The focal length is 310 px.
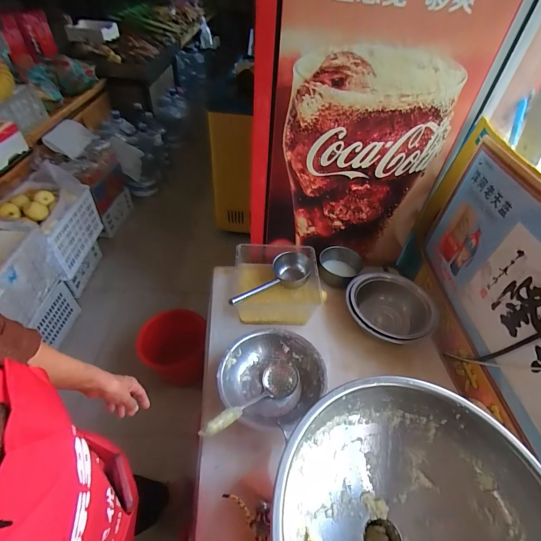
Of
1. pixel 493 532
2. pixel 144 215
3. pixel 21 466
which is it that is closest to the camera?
pixel 21 466

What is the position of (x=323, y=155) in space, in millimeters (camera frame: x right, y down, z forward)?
(181, -384, 1059)

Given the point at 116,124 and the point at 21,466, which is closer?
the point at 21,466

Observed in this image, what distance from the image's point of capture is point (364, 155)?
3.459 ft

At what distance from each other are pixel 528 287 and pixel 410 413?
0.696m

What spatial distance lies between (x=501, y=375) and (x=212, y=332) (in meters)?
0.884

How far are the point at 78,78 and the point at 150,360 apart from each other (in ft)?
6.742

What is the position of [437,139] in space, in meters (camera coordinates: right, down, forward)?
(0.551, -0.427, 1.025)

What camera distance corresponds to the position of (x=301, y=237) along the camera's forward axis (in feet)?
4.220

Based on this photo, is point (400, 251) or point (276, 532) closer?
point (276, 532)

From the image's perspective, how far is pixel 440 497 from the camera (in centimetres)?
33.3

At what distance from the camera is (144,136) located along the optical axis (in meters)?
2.408

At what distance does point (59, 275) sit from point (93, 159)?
0.753m

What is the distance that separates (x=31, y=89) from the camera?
1.870 metres

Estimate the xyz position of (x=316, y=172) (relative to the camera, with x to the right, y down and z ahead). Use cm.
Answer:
(16.2, -33.9, 109.3)

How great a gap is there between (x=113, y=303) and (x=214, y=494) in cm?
140.5

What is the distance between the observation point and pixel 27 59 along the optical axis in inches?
80.51

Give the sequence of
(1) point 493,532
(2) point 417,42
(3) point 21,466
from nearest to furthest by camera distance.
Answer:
(3) point 21,466 → (1) point 493,532 → (2) point 417,42

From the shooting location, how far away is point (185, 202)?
94.04 inches

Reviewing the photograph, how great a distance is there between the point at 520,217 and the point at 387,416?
2.602 ft

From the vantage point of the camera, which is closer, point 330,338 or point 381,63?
point 381,63

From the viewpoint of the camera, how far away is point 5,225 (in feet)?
4.490

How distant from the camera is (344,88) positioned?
36.55 inches
